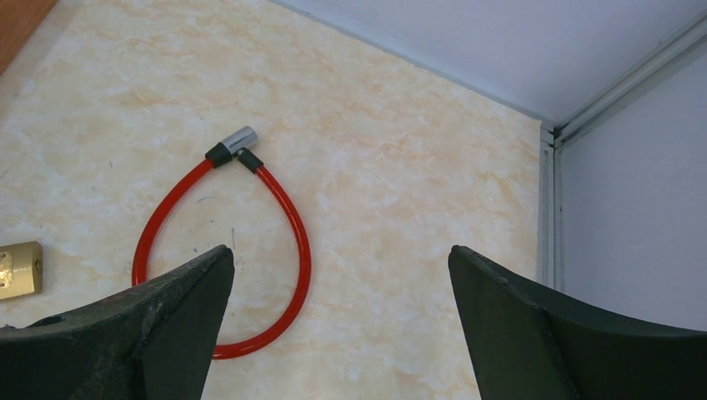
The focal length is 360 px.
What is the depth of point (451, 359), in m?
0.394
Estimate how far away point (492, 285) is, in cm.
10.6
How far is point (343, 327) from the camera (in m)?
0.377
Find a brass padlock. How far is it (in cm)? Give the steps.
Location: (21, 256)
Endpoints: (21, 243), (21, 295)
Span in pixels = 295 - 243 = 52 px
Real span ≈ 4.6 cm
Distance from the camera = focal length · real span / span in pixels = 360 · 4.6 / 52 = 31.8 cm
